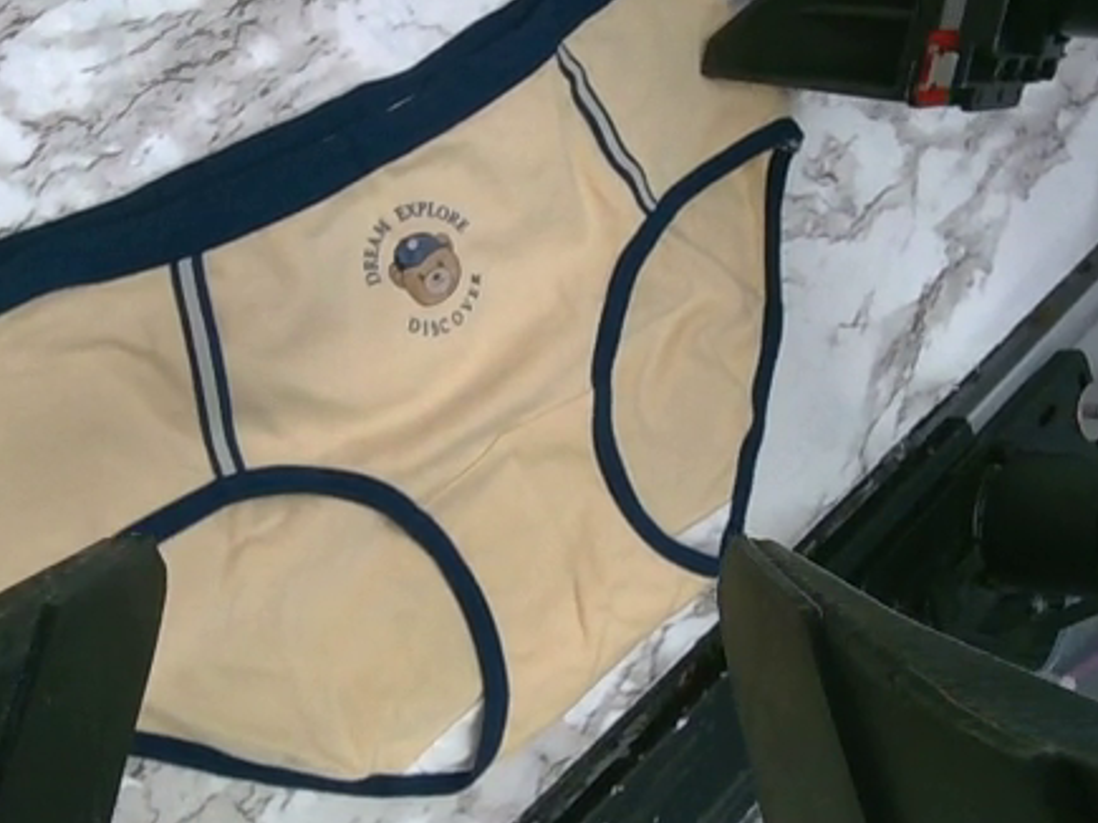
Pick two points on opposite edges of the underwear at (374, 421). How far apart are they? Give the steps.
Real size: about 20.6 cm
Endpoints: (243, 142), (524, 737)
Size in the image = sqrt((524 - 243)^2 + (737 - 142)^2) = 658 px
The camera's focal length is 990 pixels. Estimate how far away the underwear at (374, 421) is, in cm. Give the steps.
Depth = focal length * real size / size in the image = 990 * 20.6 / 658 = 31.0 cm
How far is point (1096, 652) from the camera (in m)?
0.53
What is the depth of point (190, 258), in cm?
26.1
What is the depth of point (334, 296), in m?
0.28
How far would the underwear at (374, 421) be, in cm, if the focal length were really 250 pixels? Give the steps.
Depth = focal length * real size / size in the image = 250 * 20.6 / 658 = 7.8 cm
